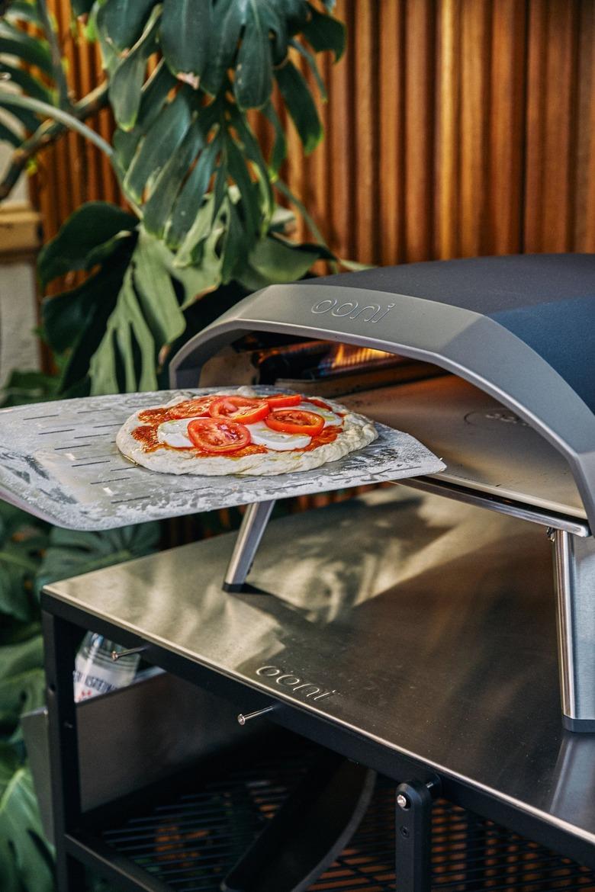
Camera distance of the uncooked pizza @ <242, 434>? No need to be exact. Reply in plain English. It's roughly 1.8m from the lens.
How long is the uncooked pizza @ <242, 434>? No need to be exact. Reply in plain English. It's about 0.3m long.
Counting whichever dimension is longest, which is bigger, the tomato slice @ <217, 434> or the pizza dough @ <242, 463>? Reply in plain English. The pizza dough is bigger in reality.
